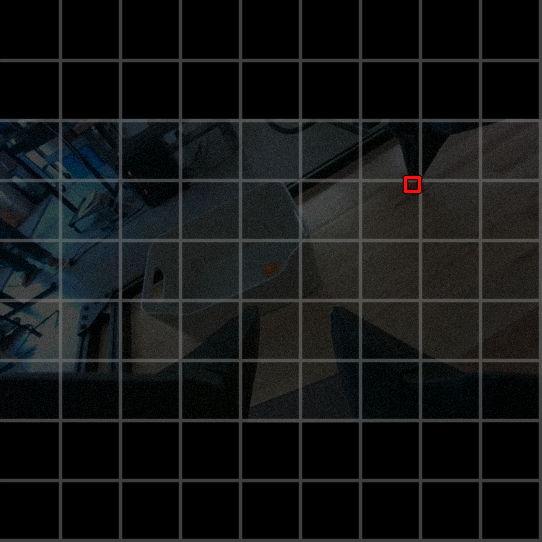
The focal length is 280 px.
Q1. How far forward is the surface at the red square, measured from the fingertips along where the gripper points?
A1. roughly 11.4 in

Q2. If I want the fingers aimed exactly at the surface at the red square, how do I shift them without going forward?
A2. right: 7.0 in / up: 1.7 in

